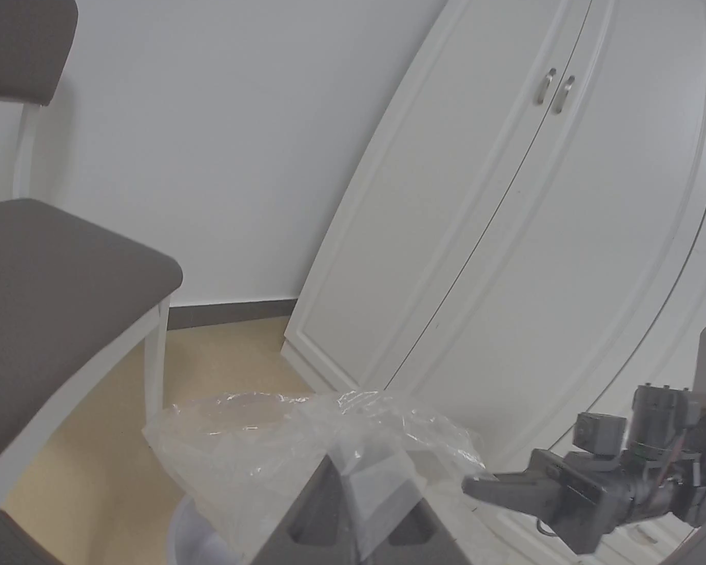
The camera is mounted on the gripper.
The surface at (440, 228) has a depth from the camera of 594 mm.
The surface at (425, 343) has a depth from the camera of 617 mm.
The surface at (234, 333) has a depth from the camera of 922 mm.
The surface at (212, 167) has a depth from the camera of 634 mm.
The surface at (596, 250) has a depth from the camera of 403 mm.
